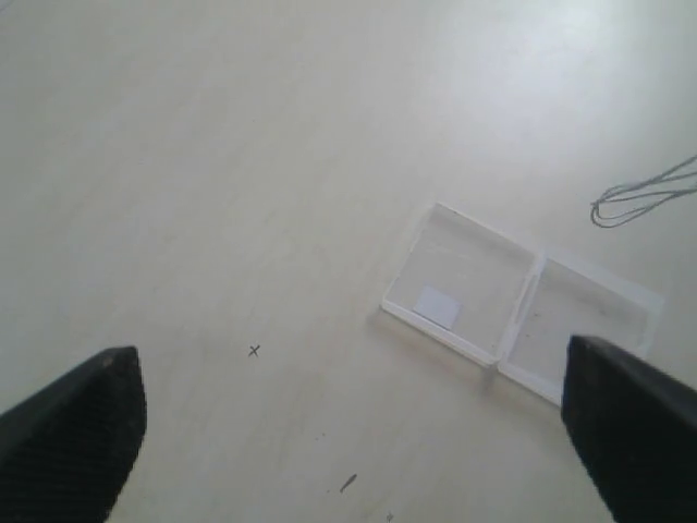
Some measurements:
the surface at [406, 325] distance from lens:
39.5 cm
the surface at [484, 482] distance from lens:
35.2 cm
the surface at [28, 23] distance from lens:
49.5 cm
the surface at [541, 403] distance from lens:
37.9 cm
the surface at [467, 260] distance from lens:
42.4 cm
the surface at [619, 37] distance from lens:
56.0 cm
